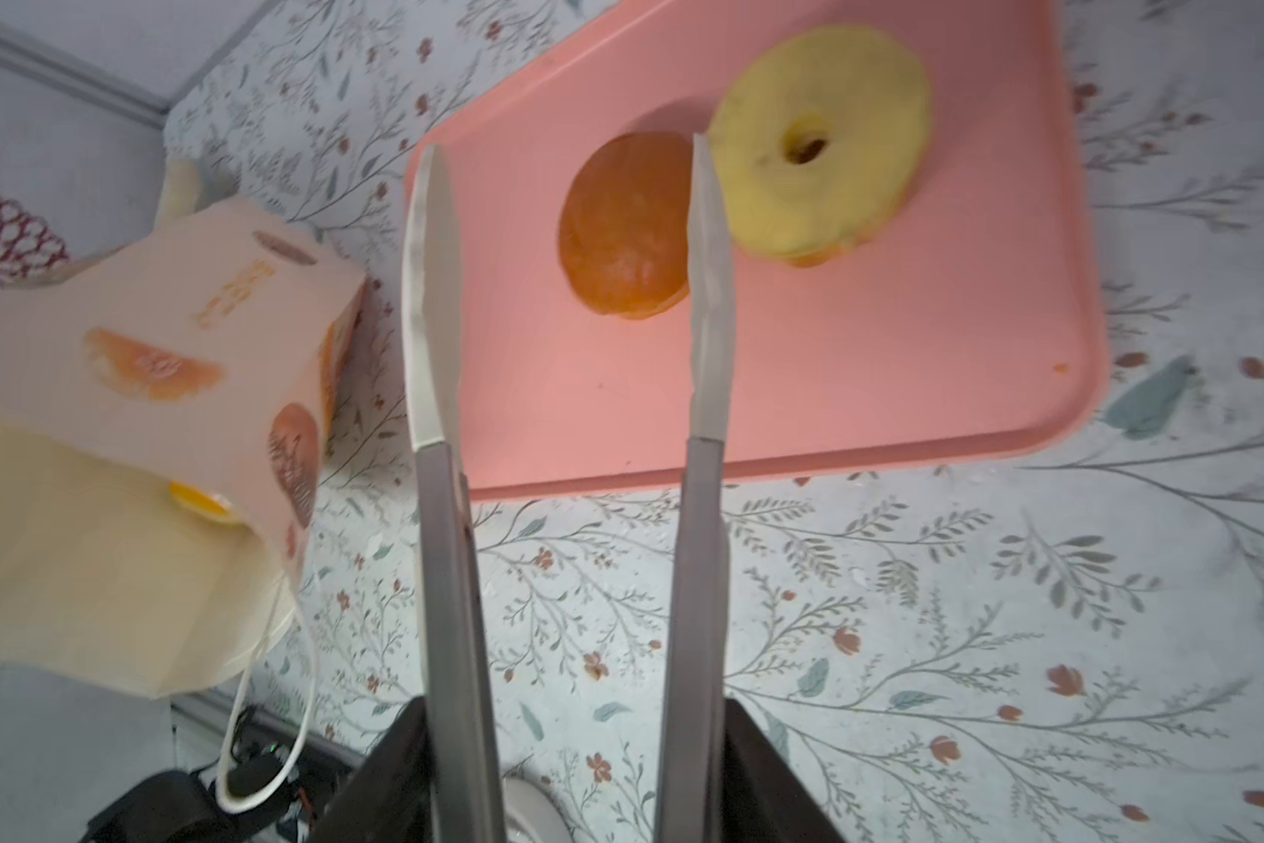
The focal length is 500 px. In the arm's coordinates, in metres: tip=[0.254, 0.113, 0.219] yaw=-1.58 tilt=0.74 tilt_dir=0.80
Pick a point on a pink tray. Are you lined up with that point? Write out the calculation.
Pink tray: at (919, 352)
Going straight down, the gripper lands at: (571, 726)
Error right in the image ≈ 0.059 m
Error up in the image ≈ 0.089 m
Image right, in the arm's axes = (cos(yaw), sin(yaw)) = (cos(-1.58), sin(-1.58)) = (-0.009, -1.000)
Image up, in the arm's axes = (-sin(yaw), cos(yaw)) = (1.000, -0.009)
Move = error right × image right + error up × image up = 0.059 × (-0.009, -1.000) + 0.089 × (1.000, -0.009) = (0.088, -0.060) m
Goal = tip + move = (0.254, 0.113) + (0.088, -0.060) = (0.342, 0.053) m
Distance to move = √(0.088² + (-0.060)²) = 0.107 m
Lined up (within 0.02 m)? 0.107 ≥ 0.02, so no
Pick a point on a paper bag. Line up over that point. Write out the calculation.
Paper bag: at (117, 380)
Going straight down, the gripper lands at: (571, 726)
Error right in the image ≈ -0.265 m
Error up in the image ≈ 0.081 m
Image right, in the arm's axes = (cos(yaw), sin(yaw)) = (cos(-1.58), sin(-1.58)) = (-0.009, -1.000)
Image up, in the arm's axes = (-sin(yaw), cos(yaw)) = (1.000, -0.009)
Move = error right × image right + error up × image up = -0.265 × (-0.009, -1.000) + 0.081 × (1.000, -0.009) = (0.083, 0.264) m
Goal = tip + move = (0.254, 0.113) + (0.083, 0.264) = (0.337, 0.377) m
Distance to move = √(0.083² + 0.264²) = 0.277 m
Lined up before moving (within 0.02 m)? 0.277 ≥ 0.02, so no
